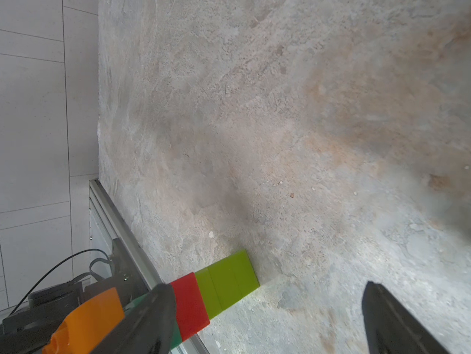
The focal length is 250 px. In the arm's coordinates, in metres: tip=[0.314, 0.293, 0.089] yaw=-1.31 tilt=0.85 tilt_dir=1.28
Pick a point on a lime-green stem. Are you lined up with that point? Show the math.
Lime-green stem: pixel (230, 280)
Going straight down, the gripper lands at: (356, 236)
Gap right in the picture ≈ -0.094 m
Gap up in the picture ≈ -0.053 m
Picture right, in the arm's axes = (cos(yaw), sin(yaw)) = (cos(-1.31), sin(-1.31)) = (0.258, -0.966)
Picture up, in the arm's axes = (-sin(yaw), cos(yaw)) = (0.966, 0.258)
Move = gap right × picture right + gap up × picture up = -0.094 × (0.258, -0.966) + (-0.053) × (0.966, 0.258) = (-0.075, 0.077) m
Target = tip + move = (0.314, 0.293) + (-0.075, 0.077) = (0.239, 0.370) m
Distance to move = √((-0.075)² + 0.077²) = 0.107 m
Lined up (within 0.02 m)? 0.107 ≥ 0.02, so no
